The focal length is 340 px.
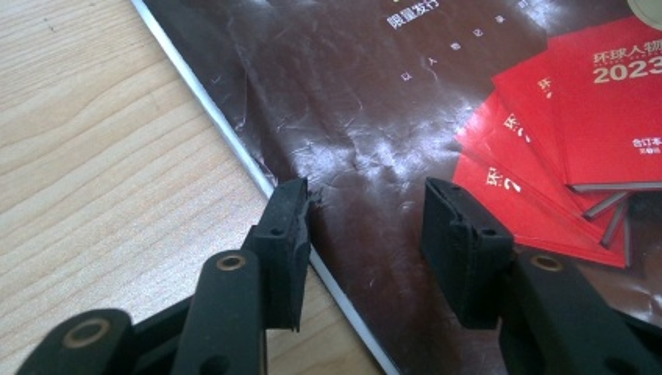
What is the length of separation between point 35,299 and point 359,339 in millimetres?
107

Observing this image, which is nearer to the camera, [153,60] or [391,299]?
[391,299]

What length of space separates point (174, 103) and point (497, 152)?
12.2 cm

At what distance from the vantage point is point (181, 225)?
119 millimetres

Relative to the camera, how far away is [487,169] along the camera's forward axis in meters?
0.11

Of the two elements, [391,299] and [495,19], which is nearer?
[391,299]

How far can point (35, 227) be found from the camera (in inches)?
4.64

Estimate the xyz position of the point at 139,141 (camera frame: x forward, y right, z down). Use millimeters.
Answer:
(128, -73, -18)

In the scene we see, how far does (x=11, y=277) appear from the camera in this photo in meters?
0.11

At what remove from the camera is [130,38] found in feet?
0.47

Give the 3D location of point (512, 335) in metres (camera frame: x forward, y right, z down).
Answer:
(0.064, 0.034, 0.028)

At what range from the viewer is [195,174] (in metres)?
0.12

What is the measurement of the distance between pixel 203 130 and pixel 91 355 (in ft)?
0.31

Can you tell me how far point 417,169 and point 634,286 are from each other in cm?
7.2

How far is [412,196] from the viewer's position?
0.11 meters

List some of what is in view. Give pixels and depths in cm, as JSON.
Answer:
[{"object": "cover", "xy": [375, 102], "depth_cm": 12.4}]

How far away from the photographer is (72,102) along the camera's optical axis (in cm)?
13.3

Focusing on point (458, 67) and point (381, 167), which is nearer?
point (381, 167)
